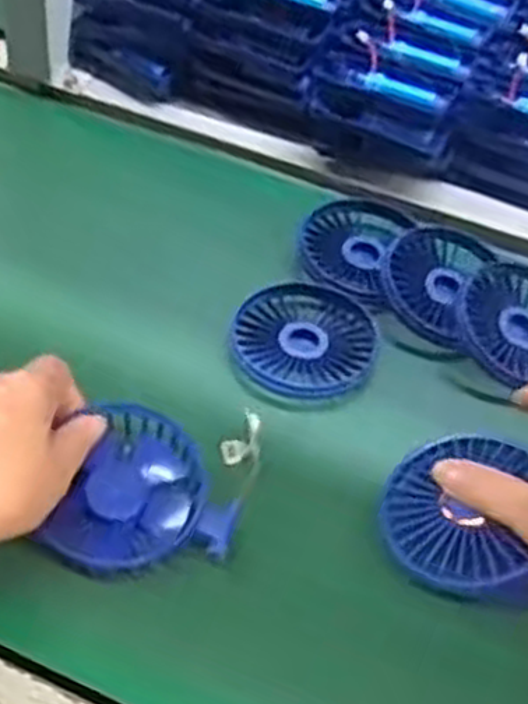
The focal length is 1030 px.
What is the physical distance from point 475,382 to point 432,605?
14.7cm

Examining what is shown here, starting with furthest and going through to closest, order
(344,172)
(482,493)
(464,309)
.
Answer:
(344,172) → (464,309) → (482,493)

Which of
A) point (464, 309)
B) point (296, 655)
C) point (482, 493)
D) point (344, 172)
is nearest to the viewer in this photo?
point (482, 493)

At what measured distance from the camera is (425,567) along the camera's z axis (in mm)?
502

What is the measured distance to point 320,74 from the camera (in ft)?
2.36

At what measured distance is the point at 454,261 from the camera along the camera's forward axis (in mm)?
630

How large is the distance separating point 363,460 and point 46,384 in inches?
7.53

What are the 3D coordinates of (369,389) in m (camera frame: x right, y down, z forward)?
(0.062, 0.022, 0.610)

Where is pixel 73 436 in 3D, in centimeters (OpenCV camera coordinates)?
(-9.3, 4.1, 49.9)

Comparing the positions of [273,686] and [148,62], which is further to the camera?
[148,62]

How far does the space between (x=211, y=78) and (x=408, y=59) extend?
0.14m

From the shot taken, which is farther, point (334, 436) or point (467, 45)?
point (467, 45)

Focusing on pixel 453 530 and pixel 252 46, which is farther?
pixel 252 46

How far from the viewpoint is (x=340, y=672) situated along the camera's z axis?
0.53m

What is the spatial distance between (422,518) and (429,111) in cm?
30.0

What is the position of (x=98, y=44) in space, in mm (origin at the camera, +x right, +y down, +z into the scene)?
(-123, -226, 776)

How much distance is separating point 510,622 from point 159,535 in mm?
180

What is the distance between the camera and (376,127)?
709 mm

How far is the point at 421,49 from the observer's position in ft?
2.39

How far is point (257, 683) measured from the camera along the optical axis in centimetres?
53.6

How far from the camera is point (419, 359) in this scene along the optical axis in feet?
2.06

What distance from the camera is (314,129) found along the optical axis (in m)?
0.73

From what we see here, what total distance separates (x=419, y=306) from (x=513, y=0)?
284 mm
